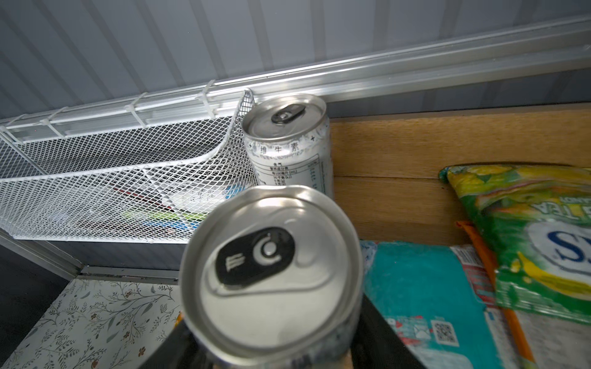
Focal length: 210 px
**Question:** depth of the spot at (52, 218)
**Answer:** 11.0 inches

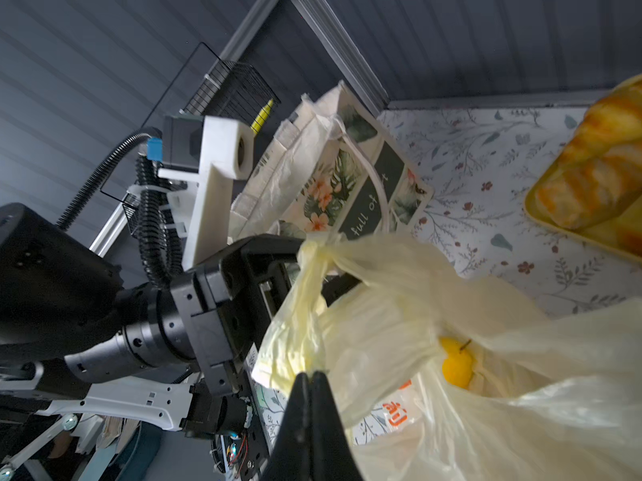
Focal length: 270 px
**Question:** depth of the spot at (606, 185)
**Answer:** 11.6 inches

